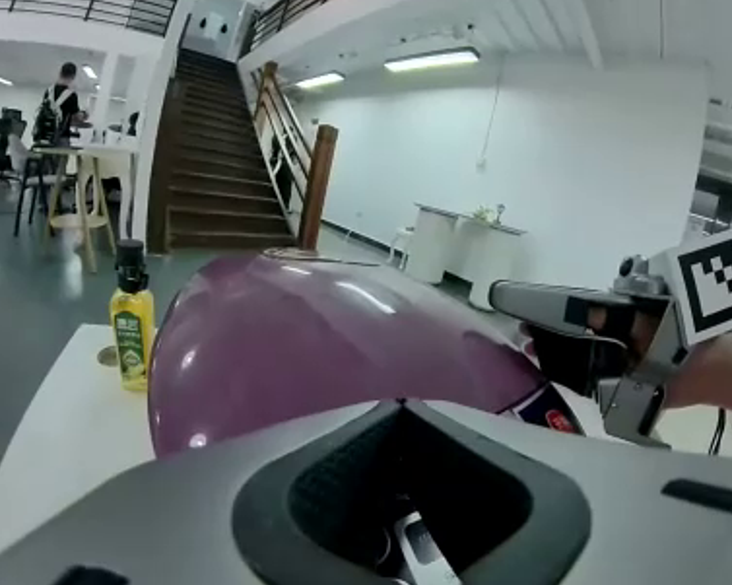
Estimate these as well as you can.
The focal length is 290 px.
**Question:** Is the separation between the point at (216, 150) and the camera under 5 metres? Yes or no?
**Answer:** Yes.

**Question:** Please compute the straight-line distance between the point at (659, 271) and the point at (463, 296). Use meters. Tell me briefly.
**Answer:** Roughly 2.63 metres in a straight line.

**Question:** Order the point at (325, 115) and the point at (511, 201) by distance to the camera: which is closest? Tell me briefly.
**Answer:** The point at (511, 201) is closer to the camera.

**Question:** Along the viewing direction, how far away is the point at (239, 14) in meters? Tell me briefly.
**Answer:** Somewhere near 5.13 metres.

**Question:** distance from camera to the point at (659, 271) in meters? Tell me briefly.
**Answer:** Roughly 0.15 metres from the viewpoint.

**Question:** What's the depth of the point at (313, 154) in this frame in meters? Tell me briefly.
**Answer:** The point at (313, 154) sits about 2.56 metres away.

